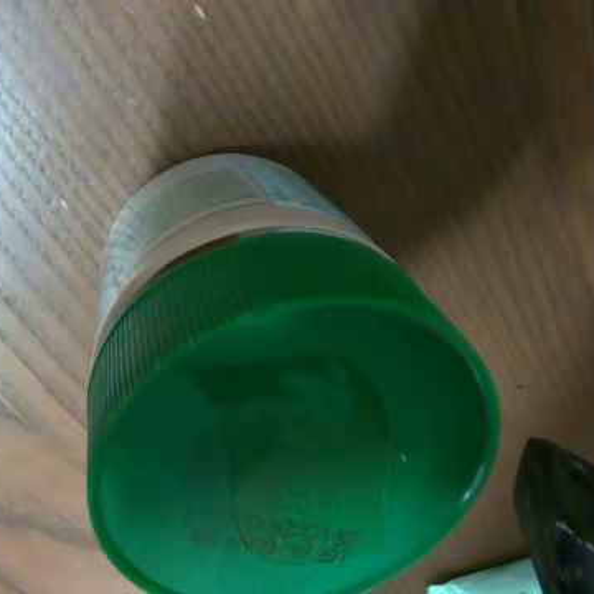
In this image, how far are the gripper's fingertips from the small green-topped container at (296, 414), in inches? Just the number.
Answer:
1
